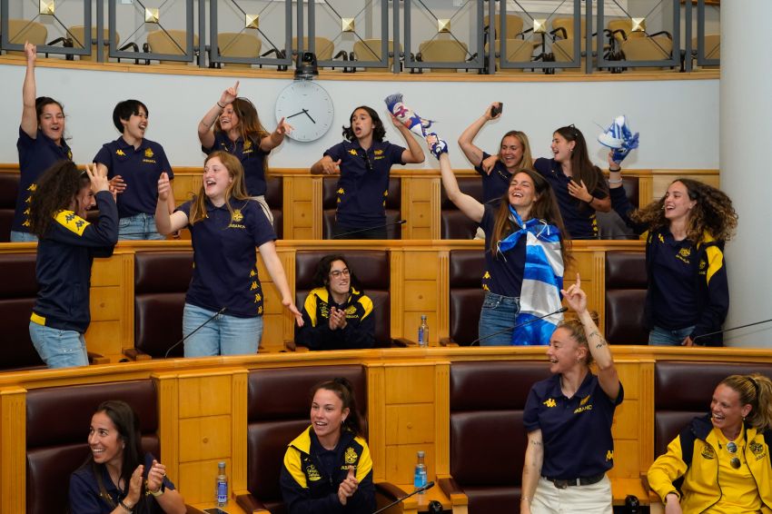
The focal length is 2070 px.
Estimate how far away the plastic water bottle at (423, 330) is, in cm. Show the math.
Opposite edges: (423, 314), (423, 347)
Real size ≈ 16.7 cm
Apparent size = 347 − 314 = 33 px
Distance from the camera = focal length × real size ÷ apparent size = 2070 × 16.7 ÷ 33 = 1047.5 cm
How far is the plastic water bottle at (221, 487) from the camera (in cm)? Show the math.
Opposite edges: (222, 461), (221, 507)
Real size ≈ 16.5 cm
Apparent size = √((222 − 221)² + (507 − 461)²) = 46 px
Distance from the camera = focal length × real size ÷ apparent size = 2070 × 16.5 ÷ 46 = 742.5 cm
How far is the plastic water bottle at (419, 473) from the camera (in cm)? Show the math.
Opposite edges: (422, 450), (422, 491)
Real size ≈ 14.9 cm
Apparent size = 491 − 450 = 41 px
Distance from the camera = focal length × real size ÷ apparent size = 2070 × 14.9 ÷ 41 = 752.3 cm
